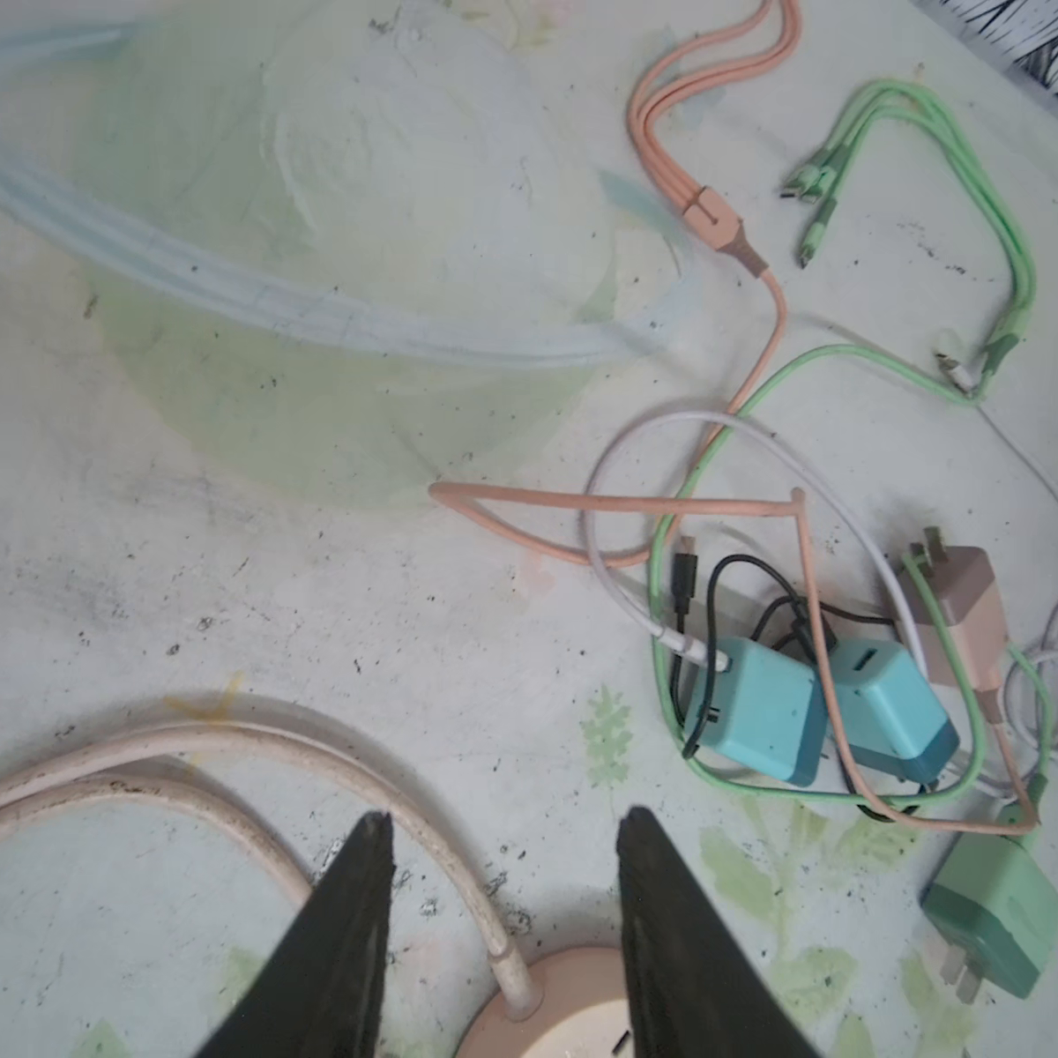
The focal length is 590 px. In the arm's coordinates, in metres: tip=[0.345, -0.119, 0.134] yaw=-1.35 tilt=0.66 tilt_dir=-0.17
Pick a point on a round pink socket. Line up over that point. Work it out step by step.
Round pink socket: at (555, 1008)
Going straight down, the gripper lands at: (403, 713)
Gap right in the image ~ 0.048 m
Gap up in the image ~ -0.086 m
Image right, in the arm's axes = (cos(yaw), sin(yaw)) = (cos(-1.35), sin(-1.35)) = (0.219, -0.976)
Image up, in the arm's axes = (-sin(yaw), cos(yaw)) = (0.976, 0.219)
Move = gap right * image right + gap up * image up = 0.048 * (0.219, -0.976) + (-0.086) * (0.976, 0.219) = (-0.073, -0.066) m
Target = tip + move = (0.345, -0.119) + (-0.073, -0.066) = (0.272, -0.185) m
Length of the move = sqrt((-0.073)**2 + (-0.066)**2) = 0.098 m
Already lined up (within 0.02 m)? 0.098 >= 0.02, so no
